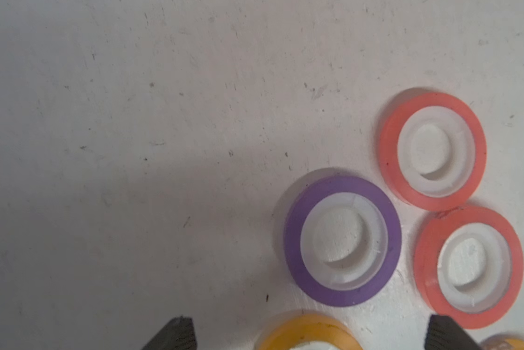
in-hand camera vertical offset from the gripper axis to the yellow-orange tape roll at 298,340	4.5cm down.
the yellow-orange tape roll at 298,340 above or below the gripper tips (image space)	Below.
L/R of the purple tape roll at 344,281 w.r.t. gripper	Right.
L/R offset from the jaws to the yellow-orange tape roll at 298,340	0.5cm right.
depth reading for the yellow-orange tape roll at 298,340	13.5cm.
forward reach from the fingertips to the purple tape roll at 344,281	3.9cm.
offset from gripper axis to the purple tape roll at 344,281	2.7cm right and 3.1cm down.
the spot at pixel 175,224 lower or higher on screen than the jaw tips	Higher.
